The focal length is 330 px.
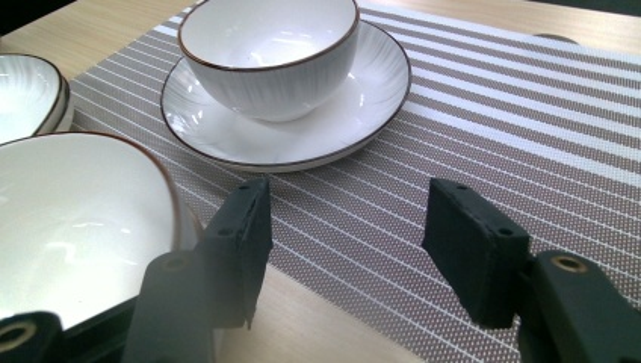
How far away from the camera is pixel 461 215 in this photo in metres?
0.076

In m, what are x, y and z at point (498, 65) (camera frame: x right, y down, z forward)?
(0.152, -0.098, 0.277)

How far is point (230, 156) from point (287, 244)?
2.80 inches

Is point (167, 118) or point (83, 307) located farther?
point (167, 118)

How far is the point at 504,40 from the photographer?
30.1cm

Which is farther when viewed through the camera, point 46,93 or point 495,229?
point 46,93

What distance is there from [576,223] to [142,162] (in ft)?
0.729

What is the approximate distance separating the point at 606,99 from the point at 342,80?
0.664ft

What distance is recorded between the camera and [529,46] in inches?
11.45

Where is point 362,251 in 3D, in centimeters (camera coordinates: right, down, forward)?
(2.4, 4.0, 18.5)

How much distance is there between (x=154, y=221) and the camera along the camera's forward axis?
0.431ft

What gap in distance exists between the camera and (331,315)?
6.50 inches

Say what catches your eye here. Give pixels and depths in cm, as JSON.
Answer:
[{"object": "bowl", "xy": [272, 52], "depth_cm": 24.6}, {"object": "stacked bowls", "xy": [68, 210], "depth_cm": 13.6}]

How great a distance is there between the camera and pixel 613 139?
0.719 feet

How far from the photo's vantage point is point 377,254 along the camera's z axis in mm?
183

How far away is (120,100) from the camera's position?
28.9 cm

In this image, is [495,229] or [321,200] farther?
[321,200]

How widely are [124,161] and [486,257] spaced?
0.411 feet
